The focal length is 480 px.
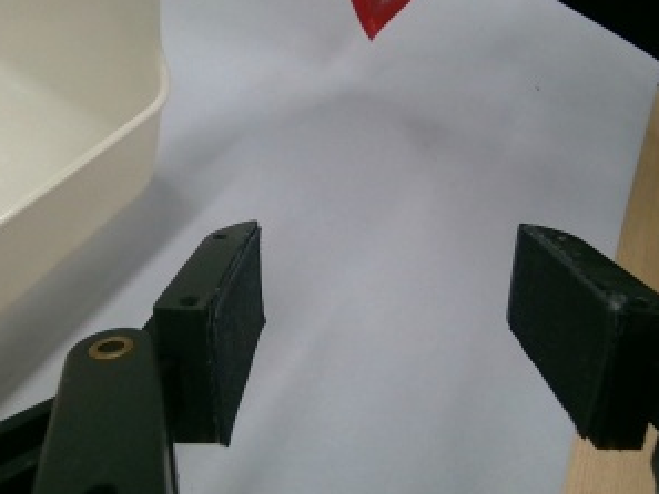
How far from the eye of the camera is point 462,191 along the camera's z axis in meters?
0.250

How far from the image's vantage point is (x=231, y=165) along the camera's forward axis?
8.63 inches

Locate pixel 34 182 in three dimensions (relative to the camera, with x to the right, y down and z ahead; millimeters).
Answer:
(-114, -25, 188)

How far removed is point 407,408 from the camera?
0.587 ft

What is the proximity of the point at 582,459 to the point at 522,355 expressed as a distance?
45mm

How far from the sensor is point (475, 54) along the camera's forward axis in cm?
32.3

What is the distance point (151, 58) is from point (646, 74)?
0.384 metres

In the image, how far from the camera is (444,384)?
0.188 metres

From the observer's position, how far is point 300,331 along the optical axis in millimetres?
184

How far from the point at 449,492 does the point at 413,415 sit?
2.8 cm

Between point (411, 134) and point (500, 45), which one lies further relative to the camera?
point (500, 45)

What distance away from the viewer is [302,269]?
200 mm

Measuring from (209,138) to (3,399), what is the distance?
0.131m

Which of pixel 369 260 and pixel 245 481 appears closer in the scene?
pixel 245 481

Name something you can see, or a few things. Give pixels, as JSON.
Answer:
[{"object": "packet", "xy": [380, 7]}, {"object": "tray wall", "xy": [14, 196]}]

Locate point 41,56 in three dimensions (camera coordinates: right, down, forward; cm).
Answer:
(-11.6, -7.7, 19.6)

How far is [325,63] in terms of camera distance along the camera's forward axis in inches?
10.85

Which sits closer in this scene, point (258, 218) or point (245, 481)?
point (245, 481)
